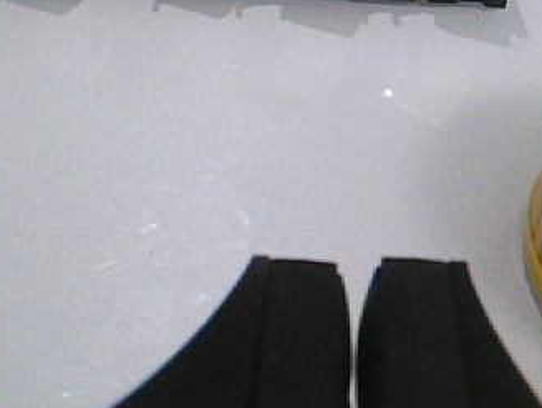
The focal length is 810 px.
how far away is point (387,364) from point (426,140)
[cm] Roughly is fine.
approx. 44 centimetres
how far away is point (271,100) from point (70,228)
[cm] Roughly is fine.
approx. 16 centimetres
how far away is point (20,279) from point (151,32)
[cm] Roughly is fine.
approx. 24 centimetres
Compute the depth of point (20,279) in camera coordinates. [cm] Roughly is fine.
approx. 43 centimetres
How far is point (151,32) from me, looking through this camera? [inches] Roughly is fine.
approx. 24 inches
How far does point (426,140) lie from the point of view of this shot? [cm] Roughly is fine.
approx. 52 centimetres
